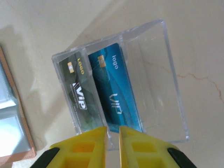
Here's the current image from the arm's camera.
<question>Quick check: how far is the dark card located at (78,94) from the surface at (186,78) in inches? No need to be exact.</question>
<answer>5 inches</answer>
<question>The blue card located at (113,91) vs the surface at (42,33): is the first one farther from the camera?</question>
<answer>no</answer>
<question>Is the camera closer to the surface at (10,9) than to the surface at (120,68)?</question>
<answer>no</answer>
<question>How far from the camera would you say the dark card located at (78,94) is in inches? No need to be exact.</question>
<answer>6 inches</answer>
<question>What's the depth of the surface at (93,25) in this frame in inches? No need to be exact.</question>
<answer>6 inches</answer>
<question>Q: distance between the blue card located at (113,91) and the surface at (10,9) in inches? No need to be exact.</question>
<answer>6 inches</answer>
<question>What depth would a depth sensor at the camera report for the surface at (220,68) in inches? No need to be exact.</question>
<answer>6 inches</answer>
